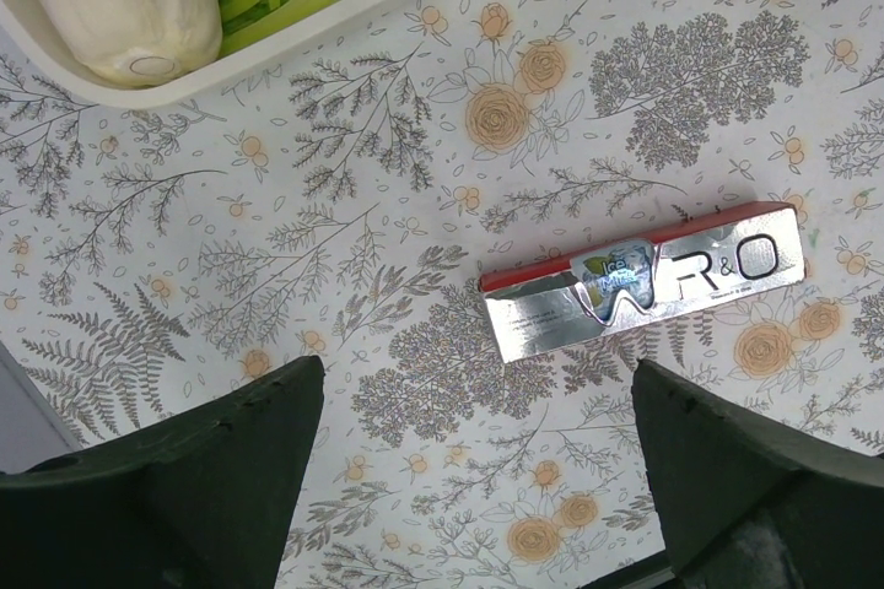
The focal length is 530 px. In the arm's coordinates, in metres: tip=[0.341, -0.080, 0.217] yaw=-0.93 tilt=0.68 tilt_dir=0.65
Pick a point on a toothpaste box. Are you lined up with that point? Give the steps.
Toothpaste box: at (571, 300)
Where the gripper would land, going straight down: (481, 271)
Gap right in the picture ~ 0.053 m
Gap up in the picture ~ -0.012 m
Picture right, in the arm's axes = (cos(yaw), sin(yaw)) = (cos(-0.93), sin(-0.93)) = (0.598, -0.802)
Picture up, in the arm's axes = (-sin(yaw), cos(yaw)) = (0.802, 0.598)
Move = gap right * picture right + gap up * picture up = 0.053 * (0.598, -0.802) + (-0.012) * (0.802, 0.598) = (0.022, -0.050) m
Target = tip + move = (0.341, -0.080) + (0.022, -0.050) = (0.363, -0.130) m
Length of the move = sqrt(0.022**2 + (-0.050)**2) = 0.055 m
Lined up (within 0.02 m)? 0.055 >= 0.02, so no
